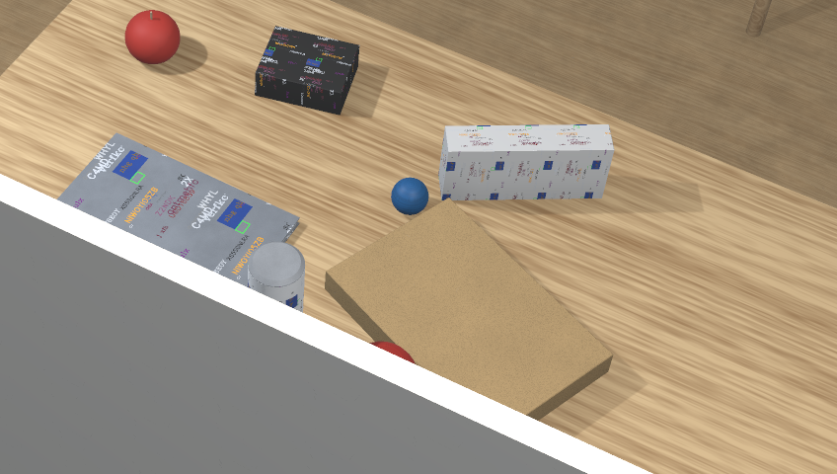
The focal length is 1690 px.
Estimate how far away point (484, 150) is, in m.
1.750
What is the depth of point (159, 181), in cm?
178.0
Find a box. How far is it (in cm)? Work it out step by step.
Position in the image: (525, 162)
Edges: (440, 163), (611, 161)
Span in pixels = sqrt((611 - 440)^2 + (163 - 161)^2) = 171 px
Physical span: about 18.0 cm
Distance = focal length * physical span / span in pixels = 1690 * 18.0 / 171 = 177.9 cm
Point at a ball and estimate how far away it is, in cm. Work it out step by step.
Position in the image: (410, 196)
Edges: (391, 196), (427, 196)
Span in pixels = 427 - 391 = 36 px
Physical span: about 3.8 cm
Distance = focal length * physical span / span in pixels = 1690 * 3.8 / 36 = 178.4 cm
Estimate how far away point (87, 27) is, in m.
1.927
